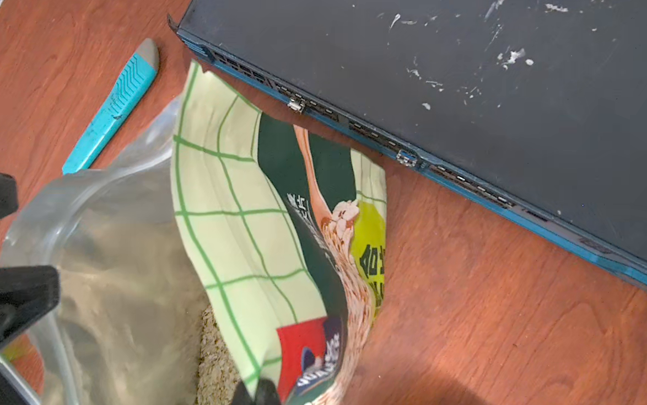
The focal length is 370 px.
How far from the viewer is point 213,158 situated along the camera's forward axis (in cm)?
12.1

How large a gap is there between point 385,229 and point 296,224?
6.80 inches

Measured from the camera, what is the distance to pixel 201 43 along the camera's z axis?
1.004 ft

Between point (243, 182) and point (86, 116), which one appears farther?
point (86, 116)

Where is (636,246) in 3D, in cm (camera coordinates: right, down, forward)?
(17.8, 2.3, 25.2)

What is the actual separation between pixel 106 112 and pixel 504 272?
0.38 m

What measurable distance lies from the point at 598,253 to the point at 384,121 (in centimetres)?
15.3

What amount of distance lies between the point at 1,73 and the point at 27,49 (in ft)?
0.14

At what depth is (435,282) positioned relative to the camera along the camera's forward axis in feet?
1.00

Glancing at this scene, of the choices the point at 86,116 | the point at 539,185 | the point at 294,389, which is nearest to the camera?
the point at 294,389

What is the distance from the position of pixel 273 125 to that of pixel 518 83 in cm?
18.9

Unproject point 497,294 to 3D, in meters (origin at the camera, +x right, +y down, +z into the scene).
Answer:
(0.123, 0.062, 0.298)

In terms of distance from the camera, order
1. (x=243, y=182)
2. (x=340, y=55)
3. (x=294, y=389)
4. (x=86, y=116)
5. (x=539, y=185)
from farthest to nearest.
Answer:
(x=86, y=116) → (x=340, y=55) → (x=539, y=185) → (x=243, y=182) → (x=294, y=389)

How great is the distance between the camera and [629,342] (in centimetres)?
28.7

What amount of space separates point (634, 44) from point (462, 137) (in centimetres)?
11.1

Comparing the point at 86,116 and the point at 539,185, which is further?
the point at 86,116

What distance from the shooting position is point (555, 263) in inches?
11.71

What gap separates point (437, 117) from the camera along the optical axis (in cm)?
27.5

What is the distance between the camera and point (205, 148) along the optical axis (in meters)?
0.12

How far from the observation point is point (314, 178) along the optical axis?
0.615 feet

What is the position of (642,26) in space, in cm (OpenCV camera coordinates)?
(19.4, -10.2, 26.8)

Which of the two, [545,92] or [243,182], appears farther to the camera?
[545,92]

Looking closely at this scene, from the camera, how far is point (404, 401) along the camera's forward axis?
0.29 m
